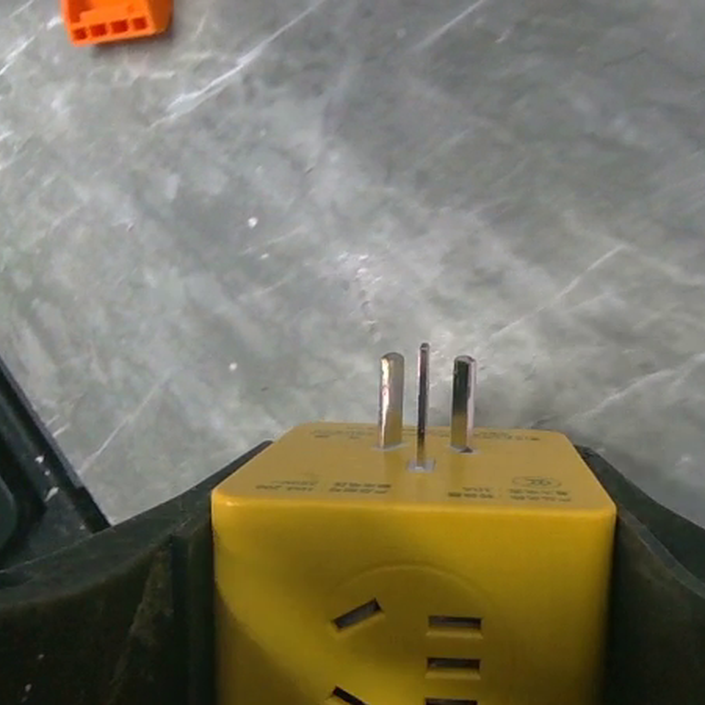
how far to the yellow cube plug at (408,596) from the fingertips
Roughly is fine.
2 in
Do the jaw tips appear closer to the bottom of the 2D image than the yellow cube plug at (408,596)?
no
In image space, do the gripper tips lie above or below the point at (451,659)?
above
